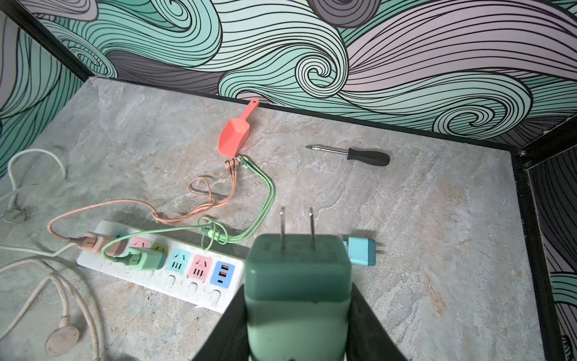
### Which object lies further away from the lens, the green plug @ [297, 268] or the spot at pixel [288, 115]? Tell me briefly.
The farther one is the spot at pixel [288, 115].

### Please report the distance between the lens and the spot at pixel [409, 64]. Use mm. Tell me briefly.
Approximately 372 mm.

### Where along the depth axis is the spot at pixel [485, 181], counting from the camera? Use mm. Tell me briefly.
Roughly 404 mm from the viewpoint.

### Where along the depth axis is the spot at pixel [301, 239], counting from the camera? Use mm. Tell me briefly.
That's 86 mm.

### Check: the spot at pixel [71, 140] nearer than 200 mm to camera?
No.

